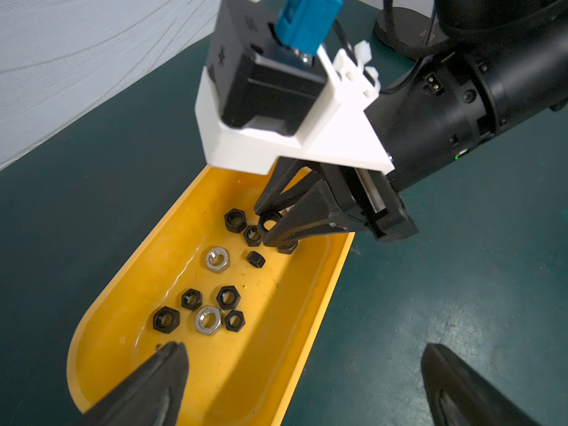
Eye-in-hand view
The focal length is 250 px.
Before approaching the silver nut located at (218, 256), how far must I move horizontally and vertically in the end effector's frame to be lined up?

In the gripper frame, pointing the fingers straight at the silver nut located at (218, 256) calls for a shift of 96 mm to the left and 76 mm down.

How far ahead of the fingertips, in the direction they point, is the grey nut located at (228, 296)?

For the fingertips to be even with the grey nut located at (228, 296), the arm must advance 134 mm.

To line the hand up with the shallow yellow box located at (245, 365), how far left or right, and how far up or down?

Aiming the tool tip at the shallow yellow box located at (245, 365) without moving forward requires 56 mm to the left and 136 mm down.

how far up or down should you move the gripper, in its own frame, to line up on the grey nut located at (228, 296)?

The gripper's vertical error to the grey nut located at (228, 296), expressed in its own frame, is 99 mm down.

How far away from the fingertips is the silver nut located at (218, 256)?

Distance from the fingertips to the silver nut located at (218, 256): 208 mm.

